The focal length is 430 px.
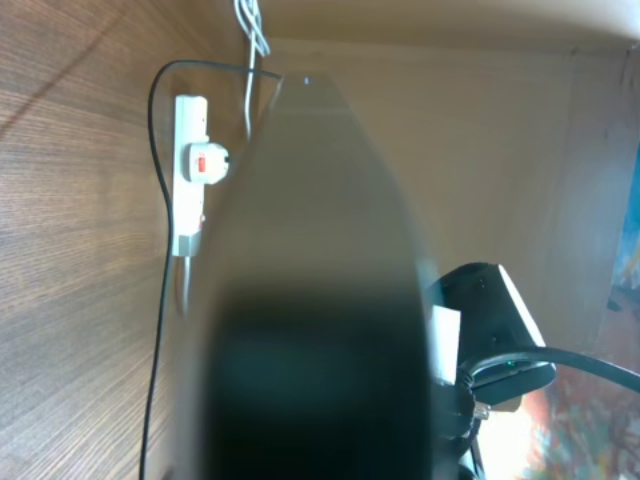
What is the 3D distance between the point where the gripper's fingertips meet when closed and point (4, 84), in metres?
0.294

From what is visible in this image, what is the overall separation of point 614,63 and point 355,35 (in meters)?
0.504

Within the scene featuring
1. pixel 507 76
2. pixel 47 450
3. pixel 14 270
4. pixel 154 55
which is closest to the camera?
pixel 14 270

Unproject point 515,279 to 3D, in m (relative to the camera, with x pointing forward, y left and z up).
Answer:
(0.941, -0.421, -0.085)

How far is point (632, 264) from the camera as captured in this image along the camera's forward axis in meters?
2.432

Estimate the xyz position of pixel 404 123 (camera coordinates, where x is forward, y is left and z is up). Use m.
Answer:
(0.903, -0.175, 0.242)

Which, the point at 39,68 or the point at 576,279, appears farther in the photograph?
the point at 576,279

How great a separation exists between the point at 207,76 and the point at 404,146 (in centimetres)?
45.5

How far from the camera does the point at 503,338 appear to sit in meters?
0.210

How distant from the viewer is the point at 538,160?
90.0cm

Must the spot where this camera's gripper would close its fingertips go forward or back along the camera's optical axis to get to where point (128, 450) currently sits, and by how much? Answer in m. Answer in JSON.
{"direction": "back", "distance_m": 0.028}

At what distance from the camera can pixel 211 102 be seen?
63.4 centimetres

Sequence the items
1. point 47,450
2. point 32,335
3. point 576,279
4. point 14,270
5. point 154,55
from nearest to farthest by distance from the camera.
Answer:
point 14,270
point 32,335
point 47,450
point 154,55
point 576,279

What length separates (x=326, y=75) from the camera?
0.898 m

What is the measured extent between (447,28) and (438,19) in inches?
1.64

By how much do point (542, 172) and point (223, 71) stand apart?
2.181ft

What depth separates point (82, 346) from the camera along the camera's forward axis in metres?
0.376

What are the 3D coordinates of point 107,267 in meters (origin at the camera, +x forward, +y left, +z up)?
(0.405, 0.203, -0.026)

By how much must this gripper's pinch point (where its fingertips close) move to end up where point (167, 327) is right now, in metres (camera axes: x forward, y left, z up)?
(0.460, 0.195, -0.080)

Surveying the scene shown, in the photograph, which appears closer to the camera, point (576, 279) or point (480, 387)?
point (480, 387)

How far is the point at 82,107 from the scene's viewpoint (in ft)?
1.130

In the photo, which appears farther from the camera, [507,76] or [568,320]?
[568,320]

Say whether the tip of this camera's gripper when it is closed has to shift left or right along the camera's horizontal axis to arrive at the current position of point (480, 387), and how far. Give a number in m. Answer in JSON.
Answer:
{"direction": "right", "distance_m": 0.089}

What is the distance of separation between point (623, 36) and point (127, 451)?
99.6cm

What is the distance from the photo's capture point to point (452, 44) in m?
0.853

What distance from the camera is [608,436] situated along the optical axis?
257.5 centimetres

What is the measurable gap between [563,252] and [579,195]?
0.404ft
